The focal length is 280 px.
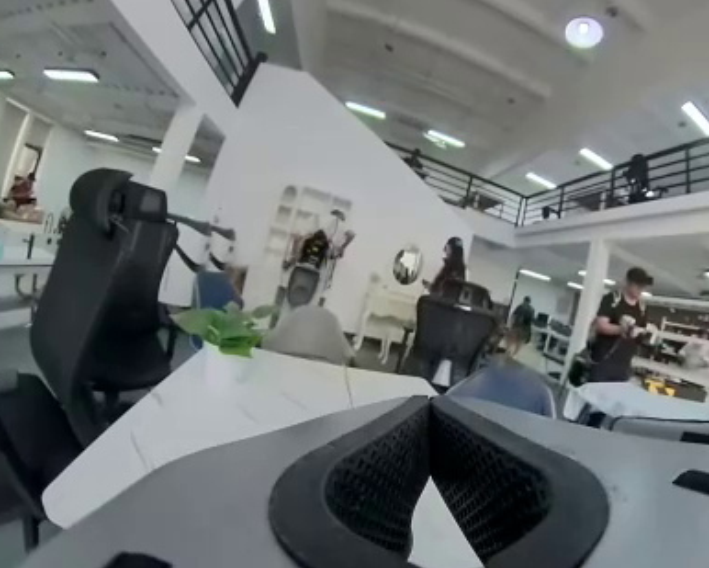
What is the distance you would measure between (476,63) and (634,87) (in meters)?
3.155

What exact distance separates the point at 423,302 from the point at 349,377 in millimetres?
896

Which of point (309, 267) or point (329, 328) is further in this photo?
point (309, 267)

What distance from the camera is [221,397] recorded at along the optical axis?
549mm

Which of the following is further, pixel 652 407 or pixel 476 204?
pixel 476 204

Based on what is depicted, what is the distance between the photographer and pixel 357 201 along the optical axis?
367.3 cm

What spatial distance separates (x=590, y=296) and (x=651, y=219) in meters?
1.379

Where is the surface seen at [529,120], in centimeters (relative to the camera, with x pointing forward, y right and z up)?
(512.2, 406.0, 397.4)

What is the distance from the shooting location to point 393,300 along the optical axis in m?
3.631

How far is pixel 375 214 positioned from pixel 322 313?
8.129 ft

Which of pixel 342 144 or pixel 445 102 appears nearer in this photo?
pixel 342 144

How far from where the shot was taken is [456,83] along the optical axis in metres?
5.205

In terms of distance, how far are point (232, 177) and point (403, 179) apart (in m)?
2.341

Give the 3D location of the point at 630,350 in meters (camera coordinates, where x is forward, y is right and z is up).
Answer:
(1.565, 2.213, -0.614)

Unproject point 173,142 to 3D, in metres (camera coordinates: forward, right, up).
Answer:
(2.785, -2.113, 1.520)

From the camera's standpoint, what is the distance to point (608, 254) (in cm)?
304.8

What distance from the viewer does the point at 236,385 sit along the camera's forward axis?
609mm

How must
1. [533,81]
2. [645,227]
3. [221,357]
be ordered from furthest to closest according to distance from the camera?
[533,81] → [645,227] → [221,357]

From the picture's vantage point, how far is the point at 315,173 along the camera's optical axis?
11.847ft

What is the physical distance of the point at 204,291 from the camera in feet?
4.929

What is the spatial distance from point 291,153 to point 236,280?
5.935 feet

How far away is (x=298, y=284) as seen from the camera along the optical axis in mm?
2913

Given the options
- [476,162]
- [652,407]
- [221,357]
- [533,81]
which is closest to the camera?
[221,357]
